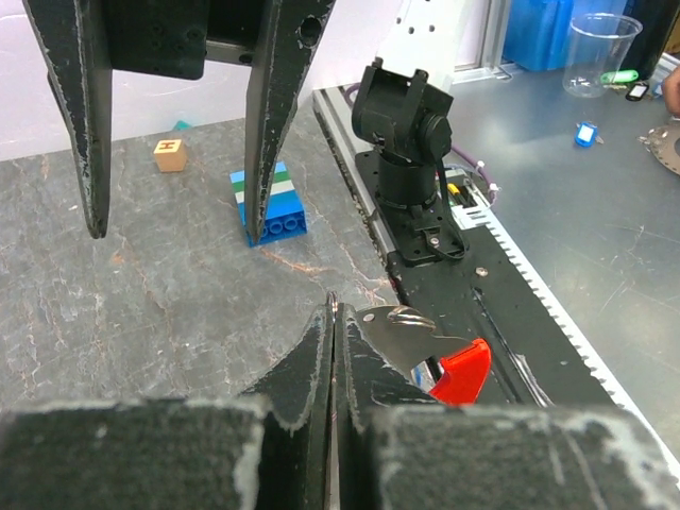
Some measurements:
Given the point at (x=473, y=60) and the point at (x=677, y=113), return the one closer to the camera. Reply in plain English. Comparing the point at (x=473, y=60) with the point at (x=677, y=113), the nearer to the camera is the point at (x=677, y=113).
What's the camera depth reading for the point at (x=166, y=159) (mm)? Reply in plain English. As far as I can tell, the point at (x=166, y=159) is 584 mm from the camera.
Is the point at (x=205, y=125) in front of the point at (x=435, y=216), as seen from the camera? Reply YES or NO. NO
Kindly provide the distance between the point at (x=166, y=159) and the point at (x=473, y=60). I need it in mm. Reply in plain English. The 3D distance between the point at (x=166, y=159) and the point at (x=473, y=60) comes to 507 mm.
